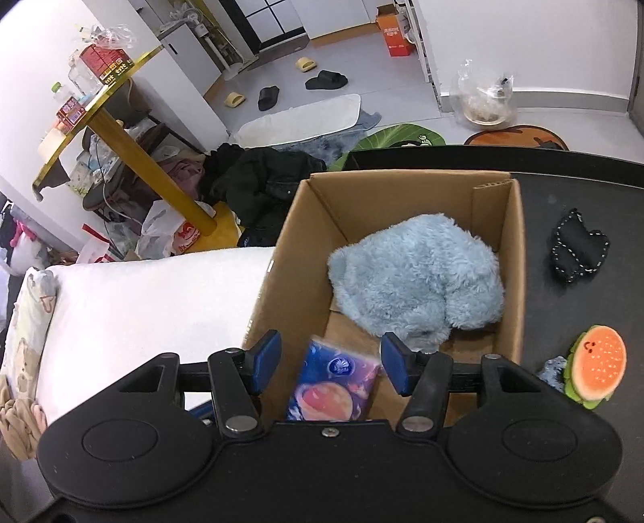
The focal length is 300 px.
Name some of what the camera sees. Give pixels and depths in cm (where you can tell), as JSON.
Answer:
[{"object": "white towel-covered cushion", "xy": [141, 306], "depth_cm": 39.8}, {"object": "fluffy light-blue plush", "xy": [419, 278], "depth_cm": 17.7}, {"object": "burger plush", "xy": [596, 366]}, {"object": "black table", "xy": [572, 189], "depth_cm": 22.0}, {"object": "open cardboard box", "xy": [407, 183], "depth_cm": 19.4}]

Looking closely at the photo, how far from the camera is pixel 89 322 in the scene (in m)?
0.455

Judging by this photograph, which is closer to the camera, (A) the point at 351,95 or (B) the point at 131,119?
(B) the point at 131,119

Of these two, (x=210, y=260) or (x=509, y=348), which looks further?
(x=210, y=260)

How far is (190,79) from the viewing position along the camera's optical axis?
6.079 ft

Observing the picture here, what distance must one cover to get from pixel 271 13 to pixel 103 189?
7.376ft

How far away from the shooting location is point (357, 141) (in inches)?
42.72

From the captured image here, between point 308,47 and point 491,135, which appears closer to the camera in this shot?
point 491,135

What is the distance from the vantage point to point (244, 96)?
1.789 metres

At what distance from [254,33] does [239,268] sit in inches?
114.81

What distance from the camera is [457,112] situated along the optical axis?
0.940 metres

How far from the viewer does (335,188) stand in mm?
223

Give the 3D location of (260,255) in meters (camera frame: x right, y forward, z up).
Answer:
(-0.082, 0.348, 0.011)

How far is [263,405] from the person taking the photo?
19.0 centimetres

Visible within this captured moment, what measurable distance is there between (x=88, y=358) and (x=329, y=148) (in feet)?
3.468

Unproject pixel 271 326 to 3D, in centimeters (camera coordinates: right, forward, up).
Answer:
(-3.9, 19.5, -4.1)

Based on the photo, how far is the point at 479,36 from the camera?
27.13 inches

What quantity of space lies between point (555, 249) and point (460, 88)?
87.9 cm
